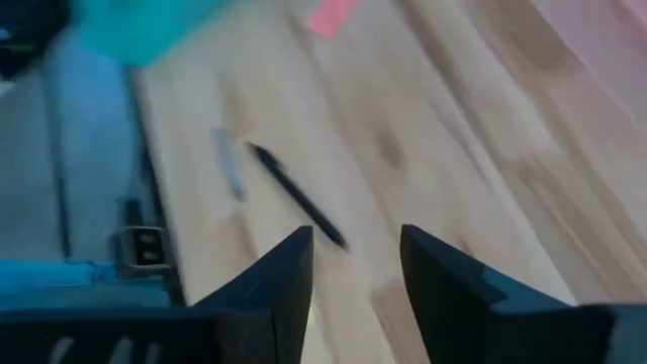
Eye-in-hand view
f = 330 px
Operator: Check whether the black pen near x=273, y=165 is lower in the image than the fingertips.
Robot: No.
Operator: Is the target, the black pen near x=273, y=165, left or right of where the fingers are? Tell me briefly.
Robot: Easy: left.
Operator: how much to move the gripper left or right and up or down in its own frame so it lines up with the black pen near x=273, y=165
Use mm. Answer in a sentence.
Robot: Move the gripper 66 mm left and 40 mm down.
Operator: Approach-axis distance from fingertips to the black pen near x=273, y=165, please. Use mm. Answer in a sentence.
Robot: I'd say 210 mm.
